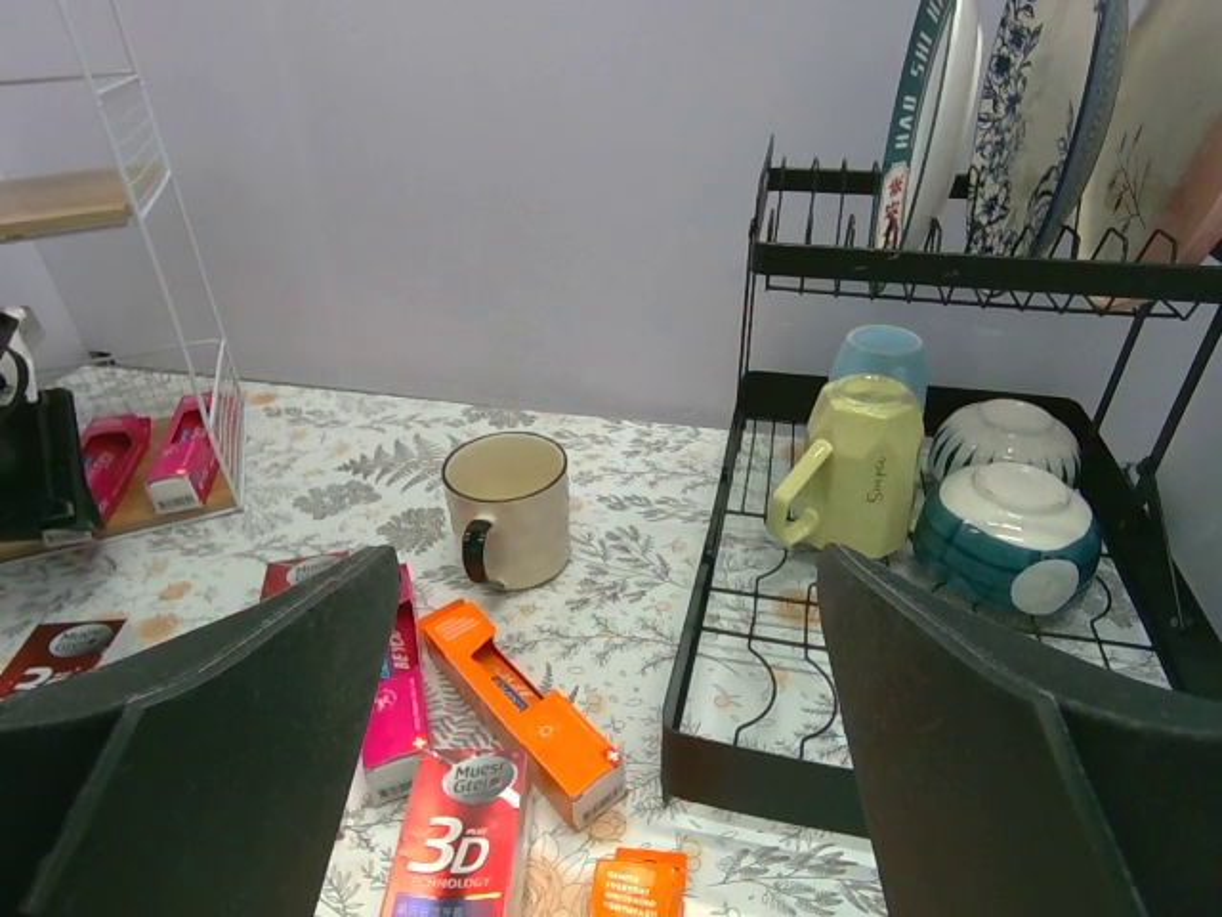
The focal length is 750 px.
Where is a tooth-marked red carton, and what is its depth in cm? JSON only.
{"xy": [461, 858], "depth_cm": 34.4}
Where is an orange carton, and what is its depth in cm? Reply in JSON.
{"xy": [579, 765], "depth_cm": 38.7}
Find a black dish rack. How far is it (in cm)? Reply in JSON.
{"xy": [753, 621], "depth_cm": 50.3}
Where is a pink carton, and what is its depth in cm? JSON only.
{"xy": [396, 734], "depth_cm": 40.5}
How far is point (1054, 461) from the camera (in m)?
0.554
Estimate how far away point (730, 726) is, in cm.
44.4
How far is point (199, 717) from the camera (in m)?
0.079
